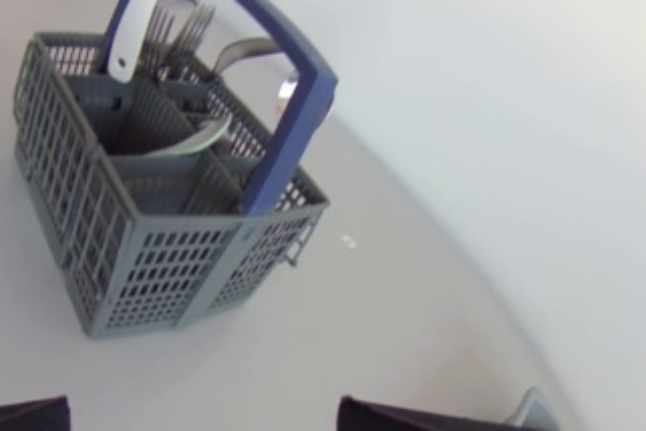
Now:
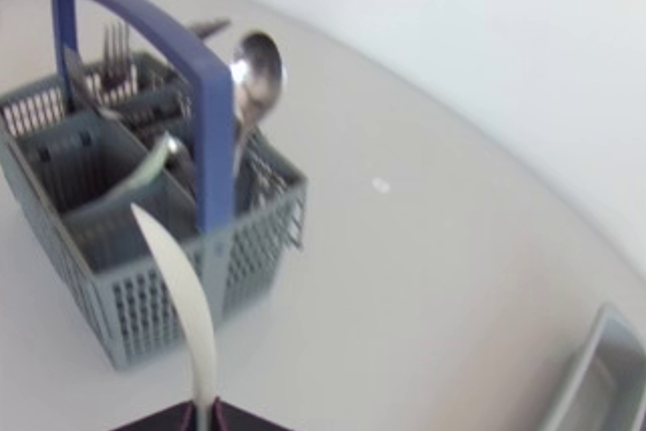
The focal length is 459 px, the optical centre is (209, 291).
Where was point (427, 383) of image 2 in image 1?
hidden
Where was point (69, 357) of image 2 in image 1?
[37, 313]
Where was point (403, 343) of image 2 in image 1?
[356, 383]
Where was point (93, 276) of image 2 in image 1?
[138, 216]
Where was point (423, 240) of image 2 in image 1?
[379, 299]
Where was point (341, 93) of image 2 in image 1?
[322, 154]
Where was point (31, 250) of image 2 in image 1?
[14, 197]
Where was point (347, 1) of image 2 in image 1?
[346, 75]
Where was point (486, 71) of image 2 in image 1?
[455, 171]
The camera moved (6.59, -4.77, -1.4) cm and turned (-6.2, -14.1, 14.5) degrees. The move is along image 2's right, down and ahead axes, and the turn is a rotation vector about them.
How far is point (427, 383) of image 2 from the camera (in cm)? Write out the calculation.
In image 1: hidden, so can't triangulate
Depth ≈ 33.0 cm
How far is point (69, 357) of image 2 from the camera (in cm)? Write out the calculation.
In image 1: (37, 313)
Lens distortion: too large to triangulate
Depth ≈ 32.7 cm
